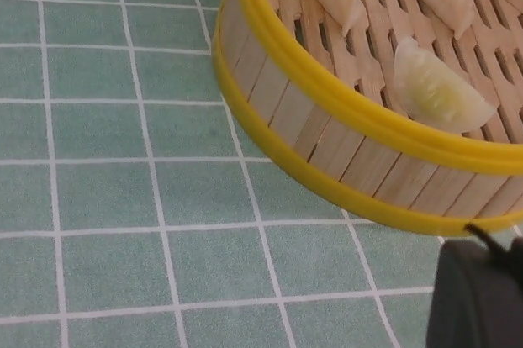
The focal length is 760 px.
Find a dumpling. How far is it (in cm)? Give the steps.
Location: (442, 101)
Edges: (394, 62), (475, 129)
Span in the image = sqrt((475 - 394)**2 + (129 - 62)**2) = 105 px
Real span ~ 5.5 cm
Distance = focal length * real span / span in the image = 760 * 5.5 / 105 = 39.8 cm
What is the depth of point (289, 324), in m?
0.340
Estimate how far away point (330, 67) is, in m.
0.408
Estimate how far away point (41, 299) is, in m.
0.318
